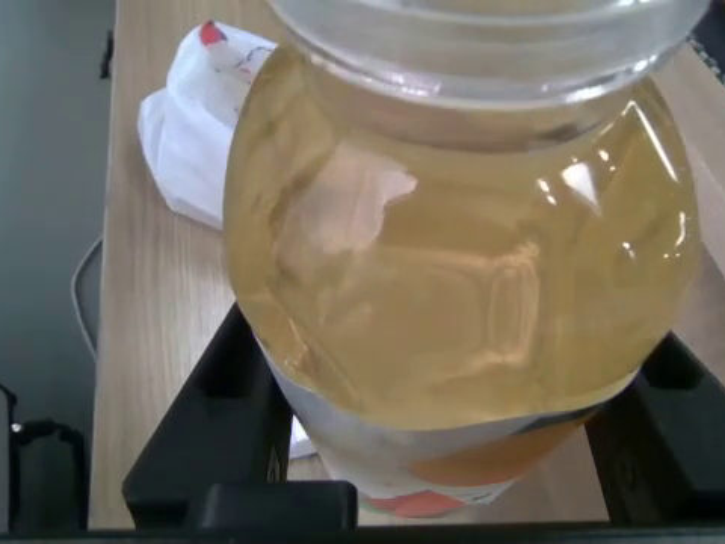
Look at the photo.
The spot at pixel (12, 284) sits 103 cm from the camera.
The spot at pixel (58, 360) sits 99 cm from the camera.
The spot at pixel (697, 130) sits 34 cm from the camera.
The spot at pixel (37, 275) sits 106 cm from the camera.
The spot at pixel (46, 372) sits 97 cm from the camera.
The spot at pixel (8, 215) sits 111 cm from the camera.
